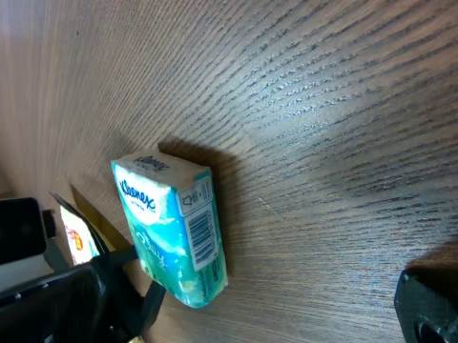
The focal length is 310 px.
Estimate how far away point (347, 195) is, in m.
0.10
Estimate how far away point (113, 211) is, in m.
0.27
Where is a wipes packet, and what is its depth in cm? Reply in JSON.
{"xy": [165, 185], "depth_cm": 12.3}
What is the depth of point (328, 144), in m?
0.09
